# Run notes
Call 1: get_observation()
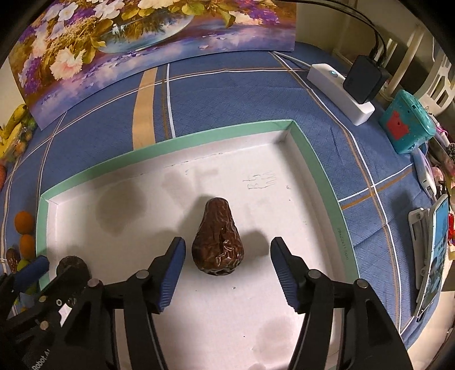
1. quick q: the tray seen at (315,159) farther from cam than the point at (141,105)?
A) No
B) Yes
A
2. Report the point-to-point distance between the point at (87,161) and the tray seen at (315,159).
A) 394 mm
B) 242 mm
B
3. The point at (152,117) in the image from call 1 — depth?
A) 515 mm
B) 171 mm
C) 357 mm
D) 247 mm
B
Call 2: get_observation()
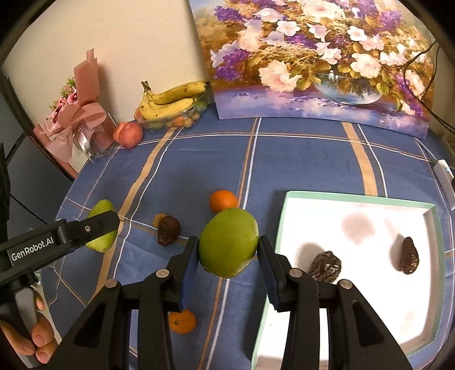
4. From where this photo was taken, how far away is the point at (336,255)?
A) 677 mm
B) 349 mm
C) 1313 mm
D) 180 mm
D
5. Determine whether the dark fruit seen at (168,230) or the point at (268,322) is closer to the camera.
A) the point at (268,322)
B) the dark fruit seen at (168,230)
A
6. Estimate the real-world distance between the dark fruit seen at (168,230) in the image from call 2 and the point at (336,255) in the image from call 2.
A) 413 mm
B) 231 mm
B
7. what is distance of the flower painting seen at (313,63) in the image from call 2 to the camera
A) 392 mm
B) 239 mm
B
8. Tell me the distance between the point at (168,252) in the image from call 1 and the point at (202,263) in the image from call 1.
22 mm
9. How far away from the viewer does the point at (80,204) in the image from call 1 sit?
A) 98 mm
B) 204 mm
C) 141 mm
C
